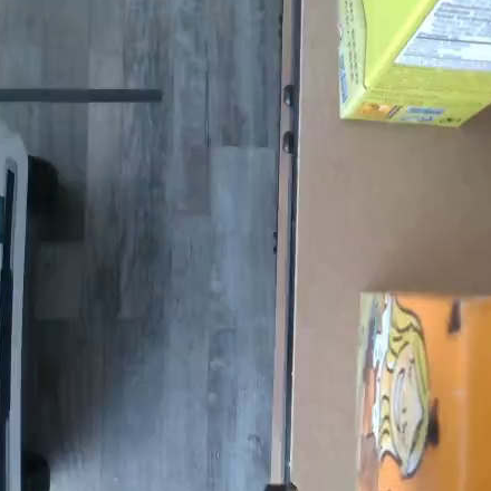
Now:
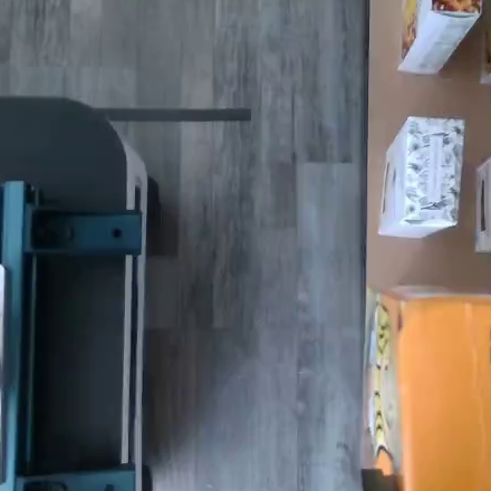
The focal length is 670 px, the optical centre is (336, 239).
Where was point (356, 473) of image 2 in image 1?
[268, 465]
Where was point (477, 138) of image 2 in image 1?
hidden
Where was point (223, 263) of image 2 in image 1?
[132, 251]
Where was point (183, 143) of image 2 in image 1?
[90, 124]
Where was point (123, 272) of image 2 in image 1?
out of view
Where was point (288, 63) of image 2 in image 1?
[202, 42]
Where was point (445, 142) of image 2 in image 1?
hidden
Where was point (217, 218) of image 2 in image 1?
[125, 203]
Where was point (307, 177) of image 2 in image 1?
[221, 162]
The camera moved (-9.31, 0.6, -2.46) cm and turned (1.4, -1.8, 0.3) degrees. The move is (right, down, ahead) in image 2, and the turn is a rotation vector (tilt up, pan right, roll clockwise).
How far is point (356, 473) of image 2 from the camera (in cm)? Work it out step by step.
Match in image 1: (268, 465)
Lens distortion: small
Without the rotation = (268, 465) rotated by (-1.4, 1.8, -0.3) degrees = (290, 483)
Disparity in x = 290 - 356 = -66 px
Pixels from centre = 290 - 336 = -46 px
Depth = (focal length * move right - pixels from centre * move ahead) / disparity = (670 * (-9.31) - (-46) * (-2.46)) / (-66) = (-6237.7 - 113.16) / (-66) = -6350.86 / (-66) = 96.2 cm
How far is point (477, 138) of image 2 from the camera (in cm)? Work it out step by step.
Match in image 1: hidden, so can't triangulate
Estimated depth ~ 96.8 cm
